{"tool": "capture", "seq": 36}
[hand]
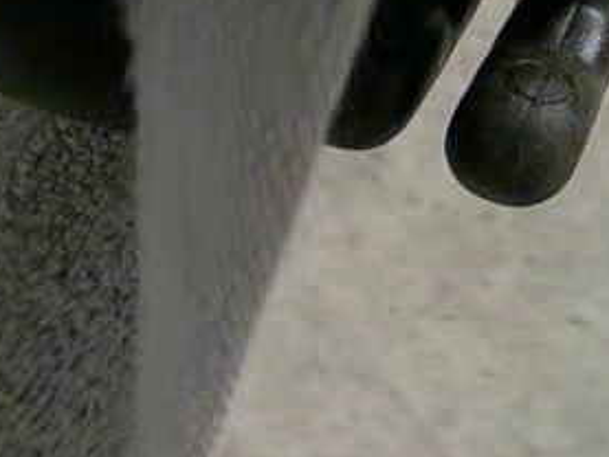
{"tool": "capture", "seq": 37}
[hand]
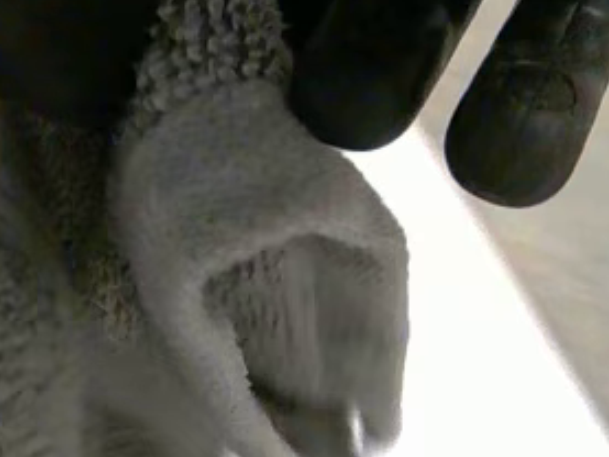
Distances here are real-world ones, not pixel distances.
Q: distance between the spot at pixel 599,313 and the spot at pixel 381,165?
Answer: roughly 19.0 centimeters
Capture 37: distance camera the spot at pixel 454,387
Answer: roughly 47.2 centimeters
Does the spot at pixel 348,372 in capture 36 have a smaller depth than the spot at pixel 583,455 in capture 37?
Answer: no
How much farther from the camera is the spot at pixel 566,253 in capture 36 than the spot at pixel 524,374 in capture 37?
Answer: 11.3 centimeters
